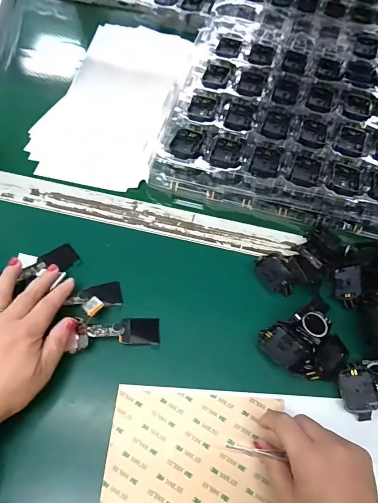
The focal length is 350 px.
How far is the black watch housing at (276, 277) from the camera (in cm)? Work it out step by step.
Endpoints: (274, 252), (274, 293)
Actual size ≈ 4.5 cm
Size in the image = 293 - 252 = 41 px
Depth = focal length × actual size / size in the image = 350 × 4.5 / 41 = 38.4 cm
